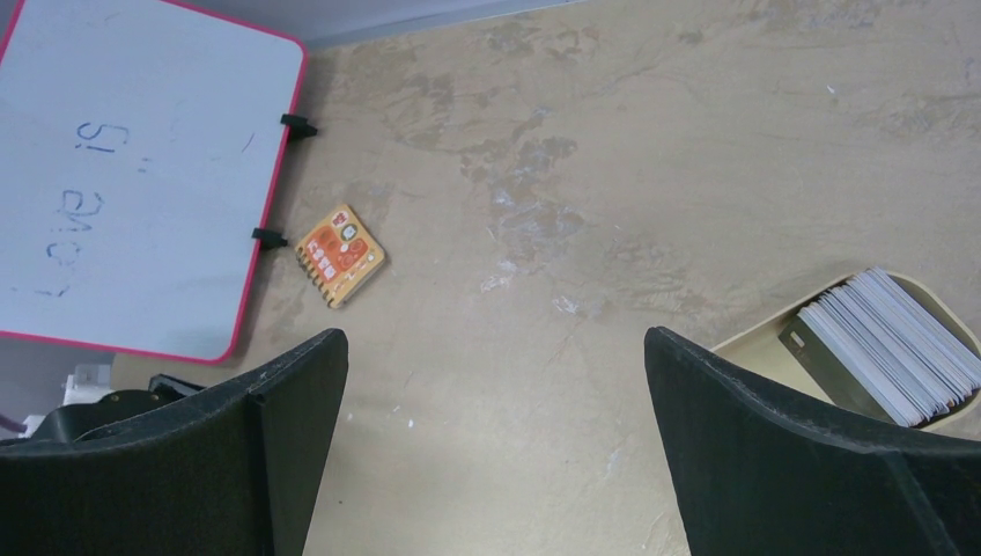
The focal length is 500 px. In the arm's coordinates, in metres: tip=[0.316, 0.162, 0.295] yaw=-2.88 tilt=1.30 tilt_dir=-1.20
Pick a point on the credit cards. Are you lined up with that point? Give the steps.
Credit cards: pixel (891, 348)
Where the gripper would land, going straight down: (637, 431)
Error right in the picture ≈ 0.161 m
Error up in the picture ≈ 0.034 m
Picture right, in the arm's axes = (cos(yaw), sin(yaw)) = (cos(-2.88), sin(-2.88)) = (-0.966, -0.259)
Picture up, in the arm's axes = (-sin(yaw), cos(yaw)) = (0.259, -0.966)
Move = error right × picture right + error up × picture up = 0.161 × (-0.966, -0.259) + 0.034 × (0.259, -0.966) = (-0.147, -0.075) m
Goal = tip + move = (0.316, 0.162) + (-0.147, -0.075) = (0.169, 0.087) m
Distance to move = √((-0.147)² + (-0.075)²) = 0.165 m
Lined up (within 0.02 m)? 0.165 ≥ 0.02, so no
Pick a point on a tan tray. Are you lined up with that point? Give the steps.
Tan tray: pixel (752, 341)
Where the gripper would land, going straight down: (637, 431)
Error right in the picture ≈ 0.092 m
Error up in the picture ≈ 0.061 m
Picture right, in the arm's axes = (cos(yaw), sin(yaw)) = (cos(-2.88), sin(-2.88)) = (-0.966, -0.259)
Picture up, in the arm's axes = (-sin(yaw), cos(yaw)) = (0.259, -0.966)
Move = error right × picture right + error up × picture up = 0.092 × (-0.966, -0.259) + 0.061 × (0.259, -0.966) = (-0.073, -0.083) m
Goal = tip + move = (0.316, 0.162) + (-0.073, -0.083) = (0.243, 0.079) m
Distance to move = √((-0.073)² + (-0.083)²) = 0.111 m
Lined up (within 0.02 m)? 0.111 ≥ 0.02, so no
